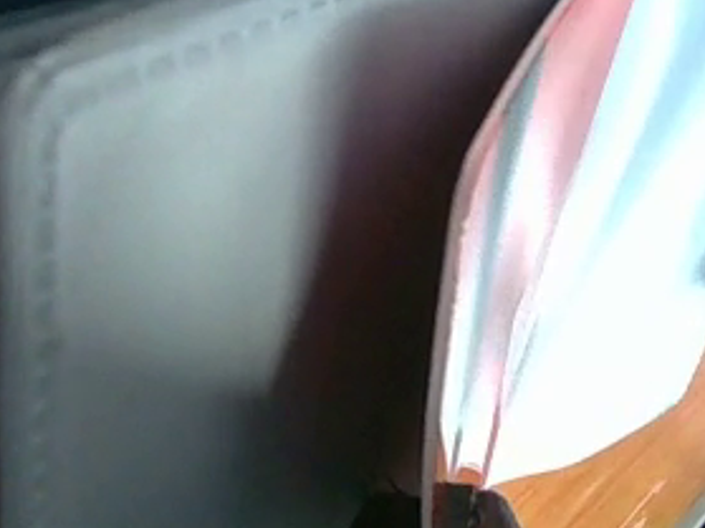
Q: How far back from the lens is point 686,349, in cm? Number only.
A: 14.7
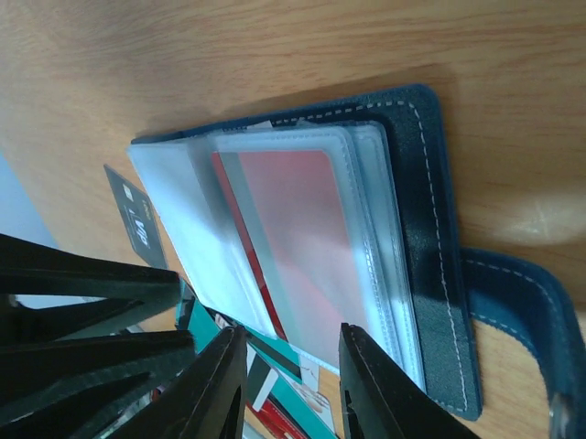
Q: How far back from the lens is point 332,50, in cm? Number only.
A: 8.5
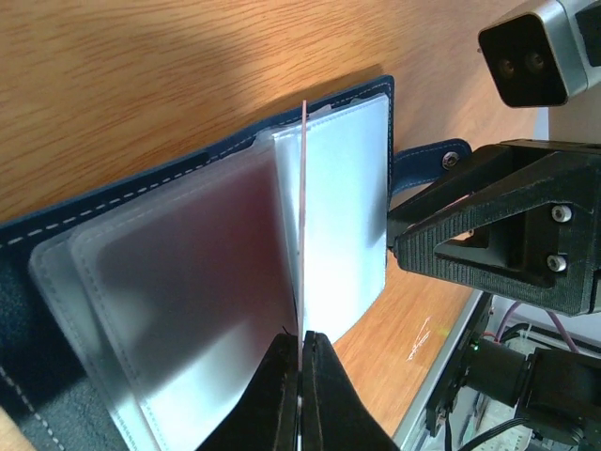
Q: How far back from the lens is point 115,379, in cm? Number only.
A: 8.4
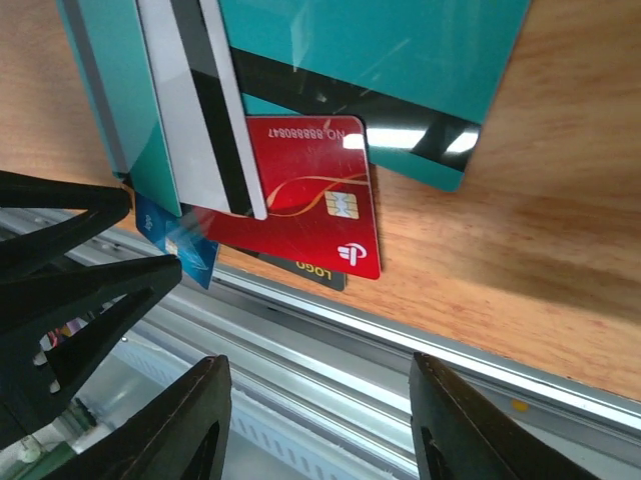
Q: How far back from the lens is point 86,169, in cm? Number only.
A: 21.0
